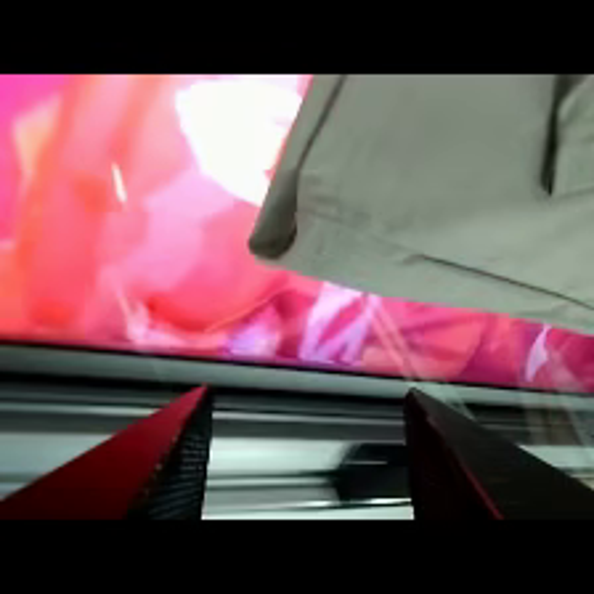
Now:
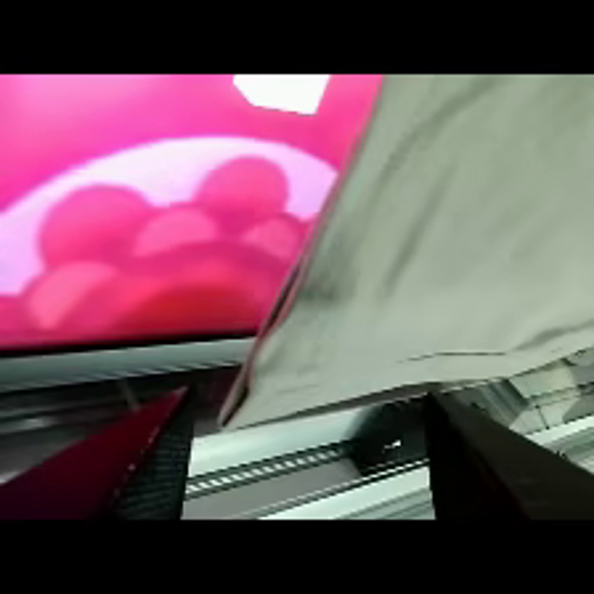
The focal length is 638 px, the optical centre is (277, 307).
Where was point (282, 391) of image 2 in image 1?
moved
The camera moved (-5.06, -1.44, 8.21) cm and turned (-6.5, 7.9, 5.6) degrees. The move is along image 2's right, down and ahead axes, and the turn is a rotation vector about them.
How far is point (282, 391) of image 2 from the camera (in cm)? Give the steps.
Same point in image 1: it moved, so can't triangulate
Depth by eye ≈ 23.2 cm
